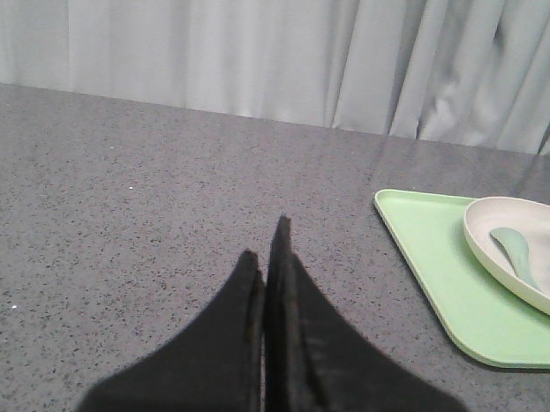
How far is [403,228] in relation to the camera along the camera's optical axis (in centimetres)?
51.9

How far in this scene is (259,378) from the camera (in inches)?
3.16

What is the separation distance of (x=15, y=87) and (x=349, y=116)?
0.550 meters

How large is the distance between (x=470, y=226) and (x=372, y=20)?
0.367 metres

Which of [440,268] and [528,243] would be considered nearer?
[440,268]

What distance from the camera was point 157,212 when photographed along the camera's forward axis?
1.507 feet

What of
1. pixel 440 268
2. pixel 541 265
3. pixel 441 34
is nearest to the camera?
pixel 440 268

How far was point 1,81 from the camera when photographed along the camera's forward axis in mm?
683

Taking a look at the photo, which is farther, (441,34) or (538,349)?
(441,34)

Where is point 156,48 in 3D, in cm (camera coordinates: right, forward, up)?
(-18.8, 68.1, 25.2)

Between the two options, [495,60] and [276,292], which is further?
[495,60]

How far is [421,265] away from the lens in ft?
1.500

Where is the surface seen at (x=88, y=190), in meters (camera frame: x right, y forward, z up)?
(-0.203, 0.473, 0.018)

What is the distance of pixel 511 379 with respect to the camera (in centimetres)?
35.2

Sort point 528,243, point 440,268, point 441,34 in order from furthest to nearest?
point 441,34 > point 528,243 > point 440,268

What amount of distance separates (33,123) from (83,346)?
1.310 feet

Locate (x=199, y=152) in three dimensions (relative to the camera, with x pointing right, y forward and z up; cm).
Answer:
(-10.5, 60.2, 7.5)

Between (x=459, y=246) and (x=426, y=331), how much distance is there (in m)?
0.160

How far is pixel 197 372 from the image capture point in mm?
61

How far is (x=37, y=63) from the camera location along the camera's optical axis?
674 millimetres

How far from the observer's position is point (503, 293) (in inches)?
17.47

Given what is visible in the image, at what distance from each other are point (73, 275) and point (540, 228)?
545 mm

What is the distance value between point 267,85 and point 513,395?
22.13 inches
